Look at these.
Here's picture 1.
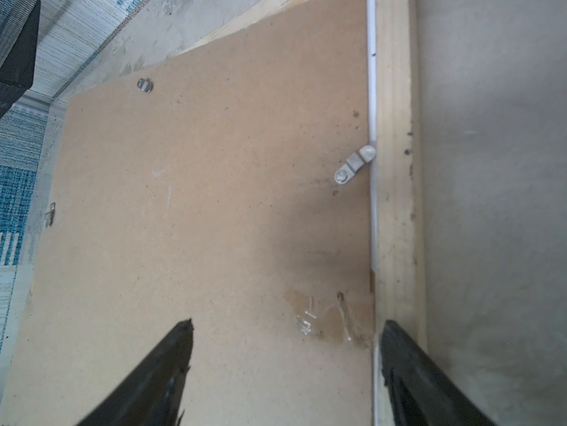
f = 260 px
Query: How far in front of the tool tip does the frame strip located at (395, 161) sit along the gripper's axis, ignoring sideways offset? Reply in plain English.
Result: About 2.0 inches, forward only.
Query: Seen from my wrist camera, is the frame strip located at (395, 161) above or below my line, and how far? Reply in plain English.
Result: You need 1.8 inches up.
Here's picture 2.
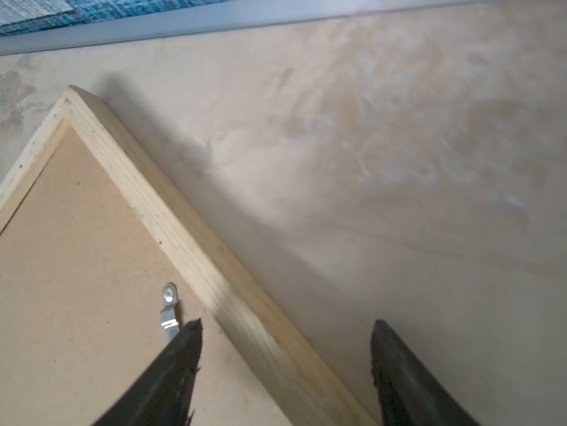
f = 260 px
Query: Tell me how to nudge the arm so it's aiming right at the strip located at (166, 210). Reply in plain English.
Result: Go 2.1 inches left and 1.0 inches up.
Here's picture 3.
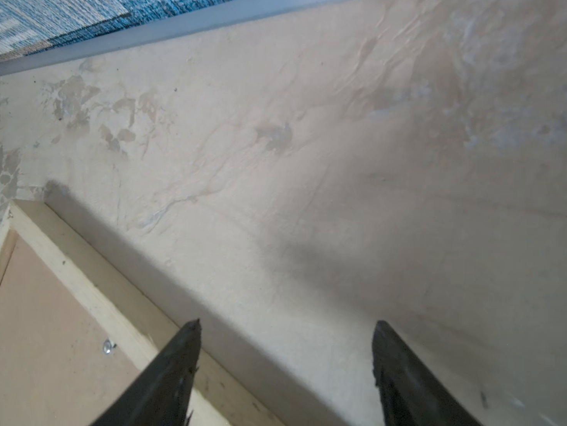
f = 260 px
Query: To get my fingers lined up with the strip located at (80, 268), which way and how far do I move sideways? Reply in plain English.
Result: Best guess: 4.8 inches left.
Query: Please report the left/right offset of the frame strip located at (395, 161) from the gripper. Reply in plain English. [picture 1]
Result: Approximately 2.0 inches right.
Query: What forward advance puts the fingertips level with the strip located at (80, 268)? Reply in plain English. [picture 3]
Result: Looks like 2.4 inches.
